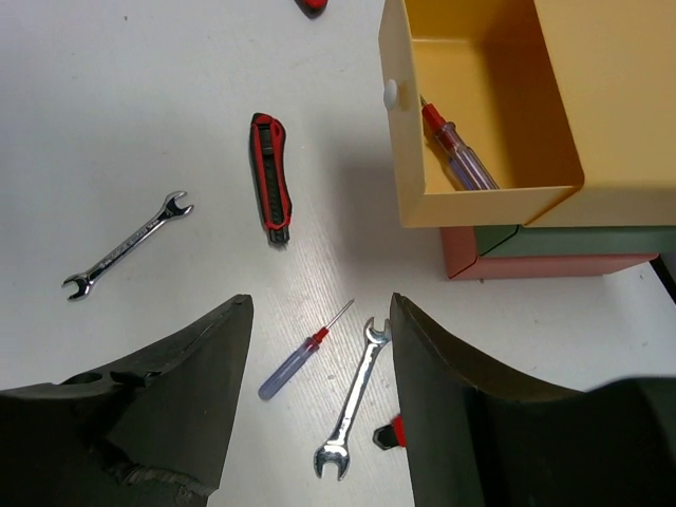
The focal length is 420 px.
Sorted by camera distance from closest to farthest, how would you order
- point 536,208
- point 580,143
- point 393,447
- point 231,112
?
point 580,143
point 536,208
point 393,447
point 231,112

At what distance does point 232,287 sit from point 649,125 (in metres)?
0.36

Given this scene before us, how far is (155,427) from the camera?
0.241ft

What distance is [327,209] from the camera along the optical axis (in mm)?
457

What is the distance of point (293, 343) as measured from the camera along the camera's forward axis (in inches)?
15.98

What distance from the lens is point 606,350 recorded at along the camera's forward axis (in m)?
0.45

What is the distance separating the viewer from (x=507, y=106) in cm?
33.3

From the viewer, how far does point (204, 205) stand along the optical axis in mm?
438

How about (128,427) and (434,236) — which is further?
(434,236)

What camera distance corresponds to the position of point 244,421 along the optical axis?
14.82 inches

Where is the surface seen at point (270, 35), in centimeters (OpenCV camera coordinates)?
(-8.6, -28.7, 52.5)

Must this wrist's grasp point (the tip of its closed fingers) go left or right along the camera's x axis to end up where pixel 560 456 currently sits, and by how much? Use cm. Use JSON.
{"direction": "right", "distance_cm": 3.0}

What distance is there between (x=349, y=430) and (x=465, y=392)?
1.137 ft

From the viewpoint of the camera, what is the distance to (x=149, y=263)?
0.41m

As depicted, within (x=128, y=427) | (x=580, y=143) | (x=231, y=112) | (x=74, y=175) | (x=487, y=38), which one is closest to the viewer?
(x=128, y=427)

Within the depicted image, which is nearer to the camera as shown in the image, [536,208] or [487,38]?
[536,208]

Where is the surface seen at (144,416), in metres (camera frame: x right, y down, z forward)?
(-0.033, 0.026, 0.069)

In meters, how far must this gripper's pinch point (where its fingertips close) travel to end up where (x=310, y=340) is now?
0.26

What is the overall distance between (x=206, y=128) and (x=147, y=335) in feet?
0.78

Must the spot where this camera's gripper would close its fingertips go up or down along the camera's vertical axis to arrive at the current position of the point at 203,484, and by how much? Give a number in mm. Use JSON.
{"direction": "down", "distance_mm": 38}

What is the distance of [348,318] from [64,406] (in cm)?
37.7

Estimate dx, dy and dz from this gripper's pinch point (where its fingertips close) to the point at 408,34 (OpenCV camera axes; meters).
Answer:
(0.052, -0.164, 0.120)

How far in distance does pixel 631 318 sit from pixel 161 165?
21.82 inches

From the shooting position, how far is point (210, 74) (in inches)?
19.40

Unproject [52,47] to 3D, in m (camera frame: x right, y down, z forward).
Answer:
(-0.332, -0.247, 0.475)

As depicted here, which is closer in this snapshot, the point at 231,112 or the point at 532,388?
the point at 532,388

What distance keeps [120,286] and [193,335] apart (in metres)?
0.34
